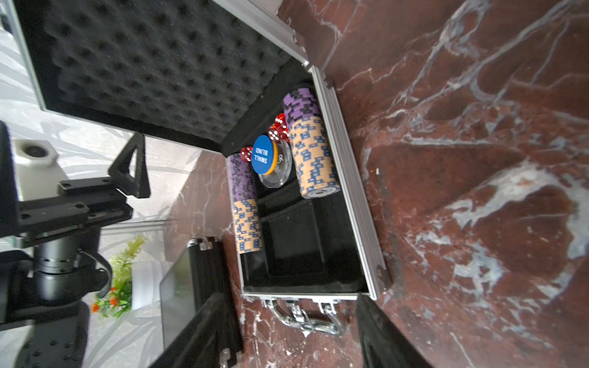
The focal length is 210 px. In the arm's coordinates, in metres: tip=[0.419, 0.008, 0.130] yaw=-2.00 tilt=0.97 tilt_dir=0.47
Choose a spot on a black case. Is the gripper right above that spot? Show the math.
Black case: at (197, 270)
Going straight down, the gripper lands at: (397, 258)
Gap right in the image ~ -0.316 m
Gap up in the image ~ -0.071 m
Image right, in the arm's axes = (cos(yaw), sin(yaw)) = (cos(-2.00), sin(-2.00)) = (-0.416, -0.909)
Image up, in the arm's axes = (-sin(yaw), cos(yaw)) = (0.909, -0.416)
Move = gap right * image right + gap up * image up = -0.316 * (-0.416, -0.909) + (-0.071) * (0.909, -0.416) = (0.067, 0.317) m
New position = tip + move = (0.419, 0.008) + (0.067, 0.317) = (0.486, 0.325) m
Length of the move = sqrt(0.067**2 + 0.317**2) = 0.324 m
Lined up (within 0.02 m)? 0.324 >= 0.02, so no
